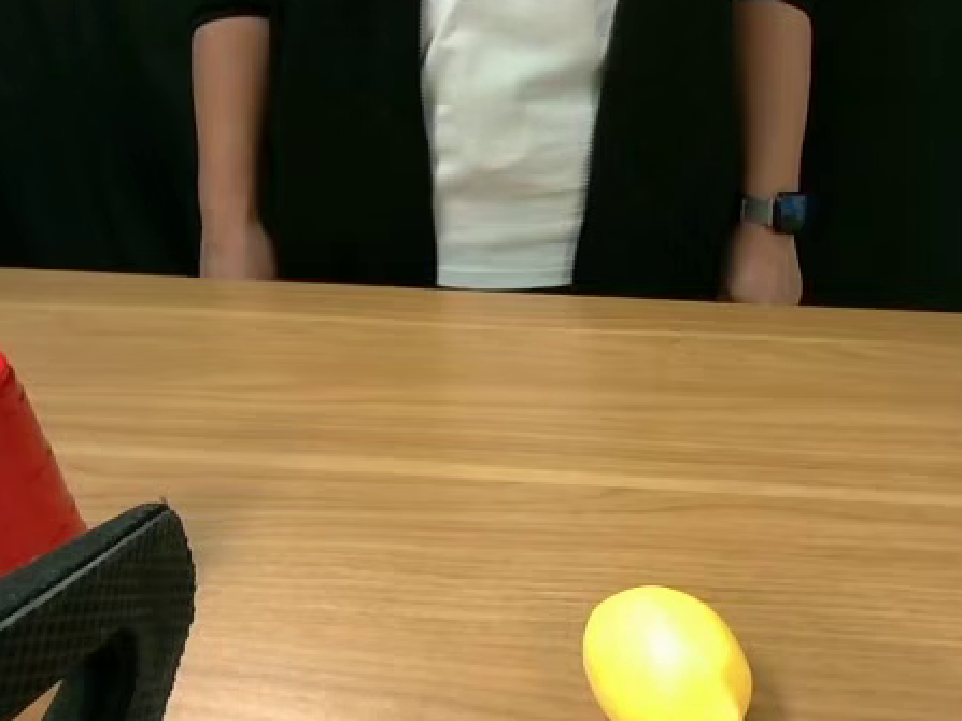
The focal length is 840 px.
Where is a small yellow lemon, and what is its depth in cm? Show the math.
Location: (670, 674)
Edges: (603, 710), (732, 633)
Apparent size = sqrt((732 - 603)**2 + (710 - 633)**2) = 150 px
Physical size ~ 5.0 cm
Depth = focal length * physical size / apparent size = 840 * 5.0 / 150 = 28.0 cm
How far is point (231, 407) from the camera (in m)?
0.50
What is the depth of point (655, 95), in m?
0.66
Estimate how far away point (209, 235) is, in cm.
73.1
